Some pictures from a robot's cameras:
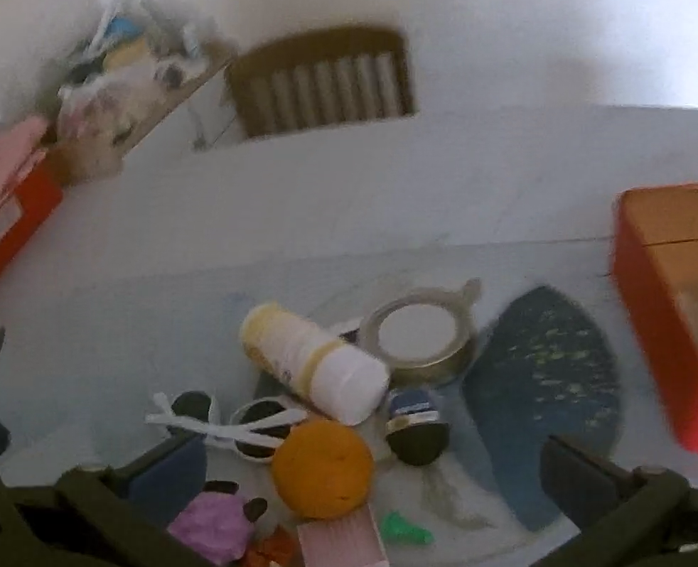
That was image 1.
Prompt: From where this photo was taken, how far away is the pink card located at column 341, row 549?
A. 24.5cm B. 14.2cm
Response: A

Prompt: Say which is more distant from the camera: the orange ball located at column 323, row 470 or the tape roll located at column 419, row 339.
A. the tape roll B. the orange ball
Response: A

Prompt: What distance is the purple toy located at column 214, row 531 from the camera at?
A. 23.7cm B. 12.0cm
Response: A

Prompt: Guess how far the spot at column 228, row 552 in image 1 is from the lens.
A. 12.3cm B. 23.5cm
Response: B

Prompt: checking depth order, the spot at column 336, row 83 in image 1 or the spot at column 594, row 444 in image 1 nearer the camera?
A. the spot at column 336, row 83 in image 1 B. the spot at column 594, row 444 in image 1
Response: B

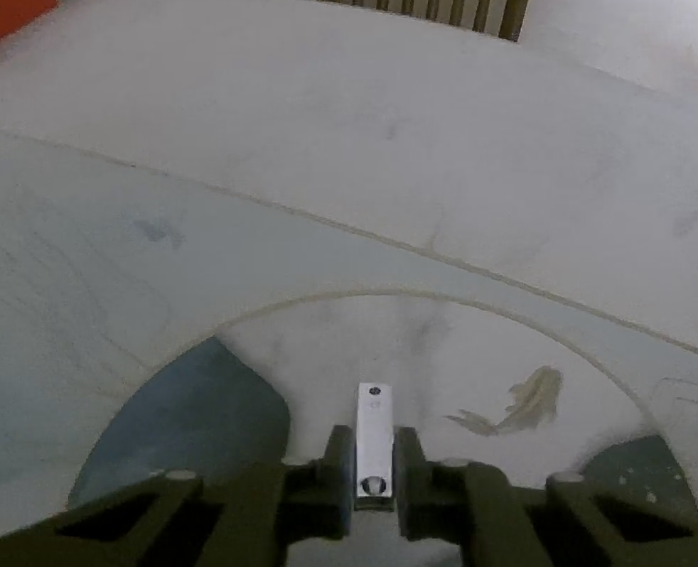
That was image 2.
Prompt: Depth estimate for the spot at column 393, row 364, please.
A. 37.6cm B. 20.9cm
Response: B

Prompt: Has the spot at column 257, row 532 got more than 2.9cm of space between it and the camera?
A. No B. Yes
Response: B

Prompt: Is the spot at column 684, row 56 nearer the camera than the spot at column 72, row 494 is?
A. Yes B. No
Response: B

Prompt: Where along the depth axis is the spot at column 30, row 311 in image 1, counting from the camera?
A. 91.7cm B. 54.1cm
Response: B

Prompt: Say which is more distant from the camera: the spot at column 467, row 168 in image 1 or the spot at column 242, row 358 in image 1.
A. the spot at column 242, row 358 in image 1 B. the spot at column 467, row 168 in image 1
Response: B

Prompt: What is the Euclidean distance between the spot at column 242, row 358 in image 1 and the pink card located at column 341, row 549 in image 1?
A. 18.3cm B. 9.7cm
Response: A

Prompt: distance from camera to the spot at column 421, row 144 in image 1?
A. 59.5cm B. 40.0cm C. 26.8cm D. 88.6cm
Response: A

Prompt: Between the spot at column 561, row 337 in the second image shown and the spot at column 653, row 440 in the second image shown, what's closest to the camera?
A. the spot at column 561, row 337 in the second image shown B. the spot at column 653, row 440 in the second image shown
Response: B

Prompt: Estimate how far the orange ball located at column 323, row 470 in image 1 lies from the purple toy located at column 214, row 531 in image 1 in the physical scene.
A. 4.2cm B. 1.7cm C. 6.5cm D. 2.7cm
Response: C

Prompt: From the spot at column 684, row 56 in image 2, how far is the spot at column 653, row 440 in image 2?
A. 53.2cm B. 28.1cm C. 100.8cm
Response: C

